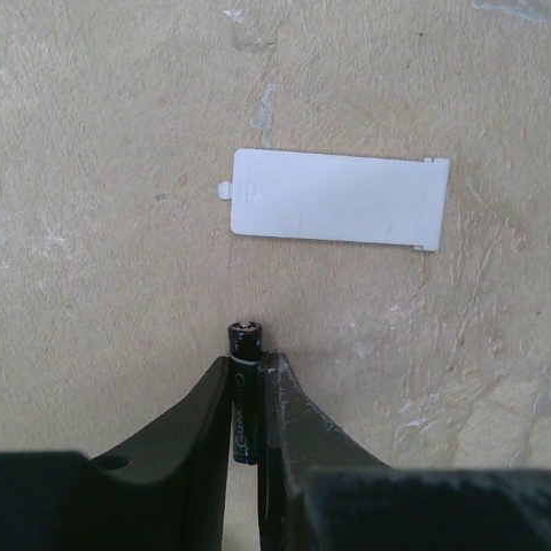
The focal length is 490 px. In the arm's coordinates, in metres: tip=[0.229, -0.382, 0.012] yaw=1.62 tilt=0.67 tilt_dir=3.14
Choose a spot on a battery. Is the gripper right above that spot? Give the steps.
Battery: at (246, 330)
Where the gripper would land: (253, 357)
Gap right in the image ≈ -0.003 m
Gap up in the image ≈ 0.010 m
Image right, in the arm's axes = (cos(yaw), sin(yaw)) = (cos(1.62), sin(1.62)) = (-0.049, 0.999)
Image up, in the arm's axes = (-sin(yaw), cos(yaw)) = (-0.999, -0.049)
Move = gap right · image right + gap up · image up = -0.003 · (-0.049, 0.999) + 0.010 · (-0.999, -0.049) = (-0.010, -0.003) m
Target = tip + move = (0.229, -0.382) + (-0.010, -0.003) = (0.219, -0.385) m
Distance to move = √((-0.010)² + (-0.003)²) = 0.010 m
Lined up (within 0.02 m)? 0.010 < 0.02, so yes
